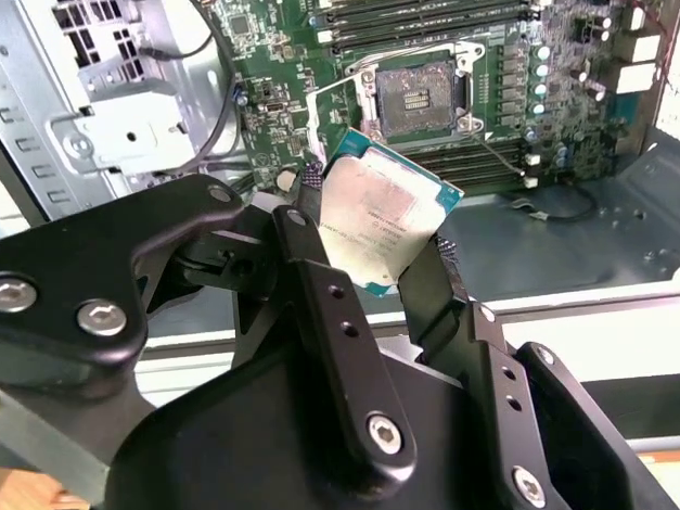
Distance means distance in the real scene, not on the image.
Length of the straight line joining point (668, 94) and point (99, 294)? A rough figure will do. Close to 0.36 m.
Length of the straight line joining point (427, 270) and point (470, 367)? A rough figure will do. Close to 0.05 m.
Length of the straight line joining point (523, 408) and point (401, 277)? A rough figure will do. Close to 0.08 m.
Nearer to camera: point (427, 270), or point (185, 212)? Point (185, 212) is closest.
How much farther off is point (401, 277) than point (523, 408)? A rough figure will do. Point (401, 277) is 0.07 m farther back.
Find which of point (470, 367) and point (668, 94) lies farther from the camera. Point (668, 94), I'd say.
